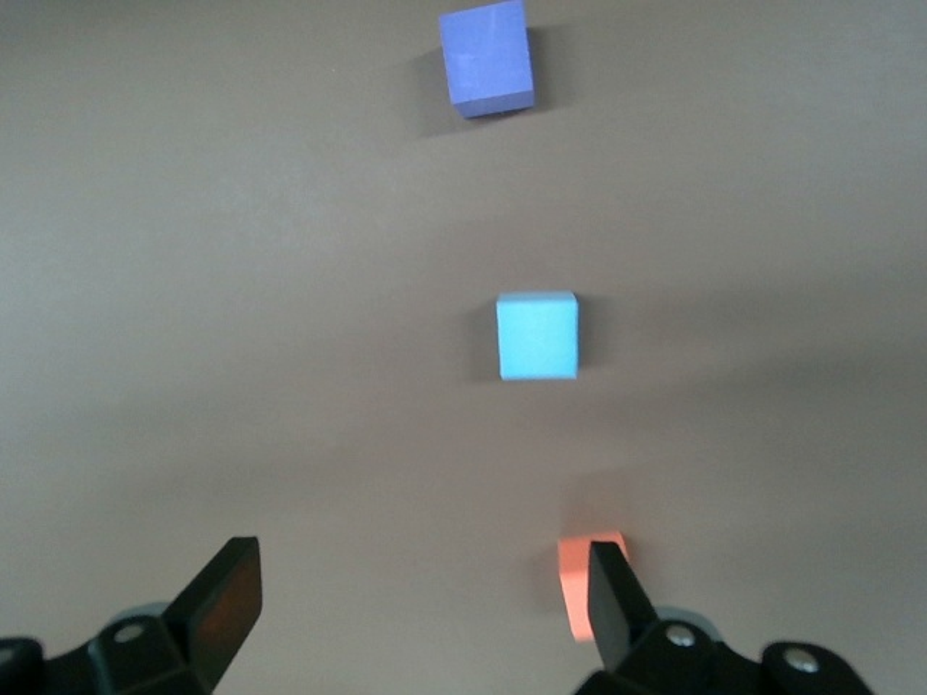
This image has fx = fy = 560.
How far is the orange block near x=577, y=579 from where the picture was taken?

19.0 inches

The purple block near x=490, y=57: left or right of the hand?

right

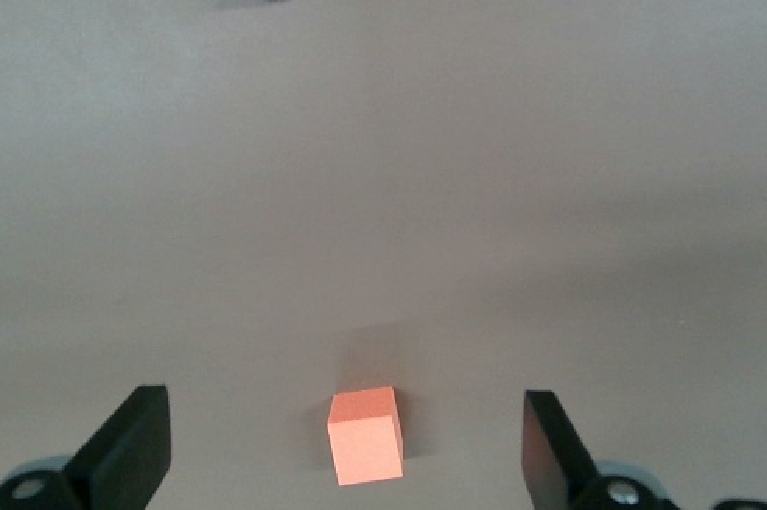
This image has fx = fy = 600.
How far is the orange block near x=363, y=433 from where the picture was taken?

21.7 inches

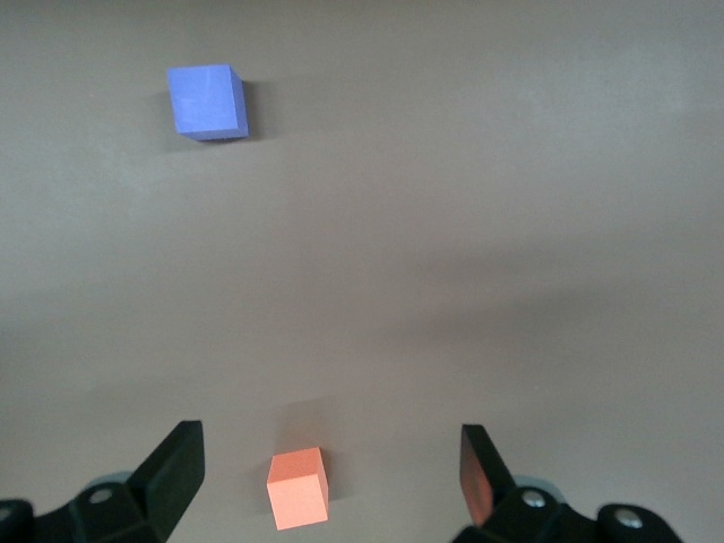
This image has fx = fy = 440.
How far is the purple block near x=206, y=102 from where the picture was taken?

16.6 inches

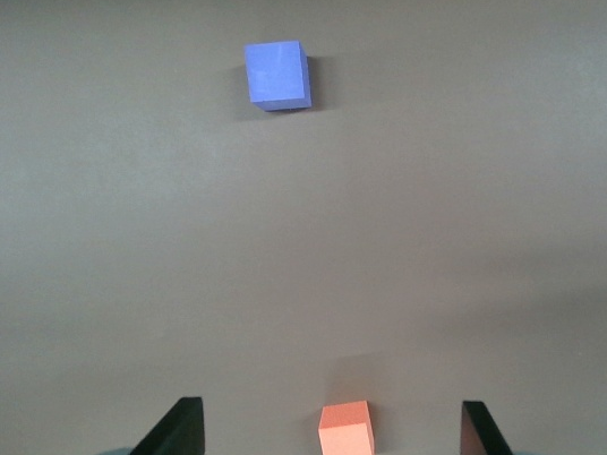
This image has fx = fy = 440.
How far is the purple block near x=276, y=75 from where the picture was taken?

18.6 inches

